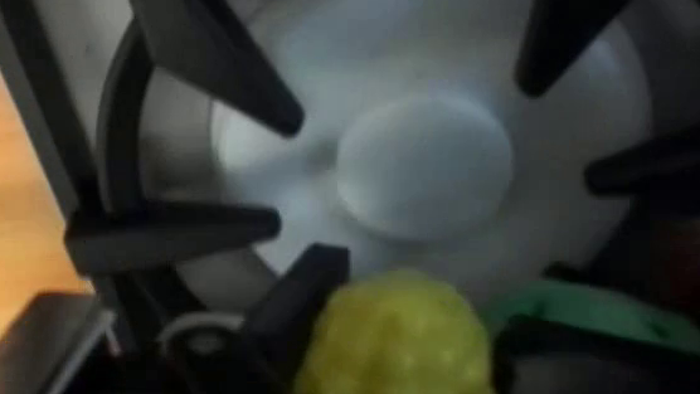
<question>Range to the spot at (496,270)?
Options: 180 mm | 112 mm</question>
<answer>180 mm</answer>
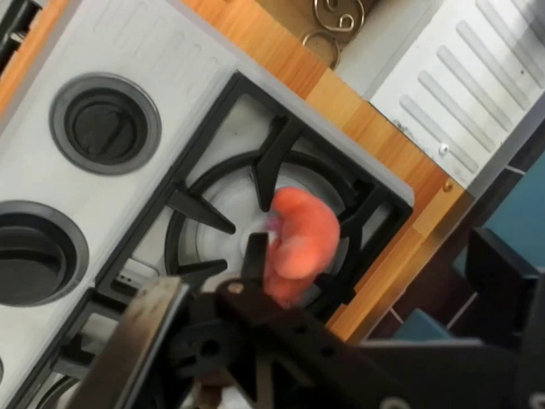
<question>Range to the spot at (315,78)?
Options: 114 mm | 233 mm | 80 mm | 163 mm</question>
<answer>233 mm</answer>
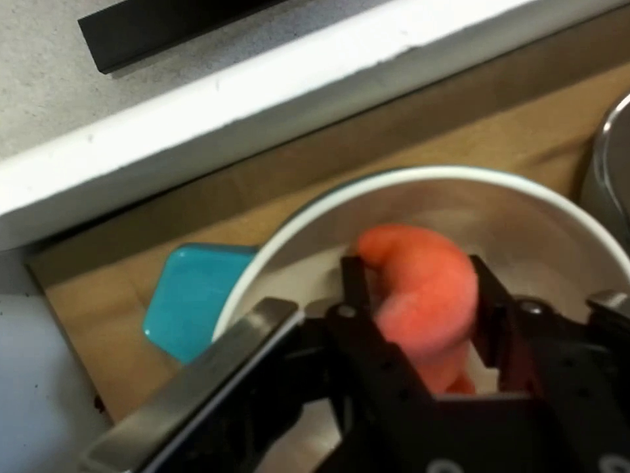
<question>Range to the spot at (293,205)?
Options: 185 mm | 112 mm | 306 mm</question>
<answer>185 mm</answer>
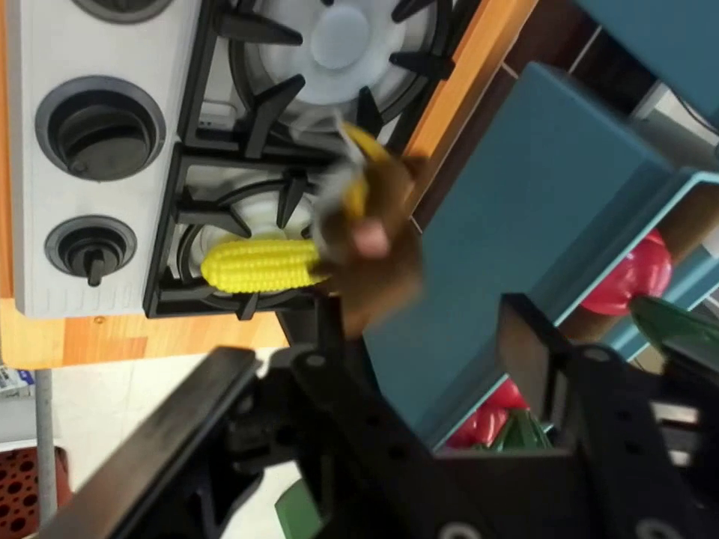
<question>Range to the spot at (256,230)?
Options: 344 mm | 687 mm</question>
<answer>344 mm</answer>
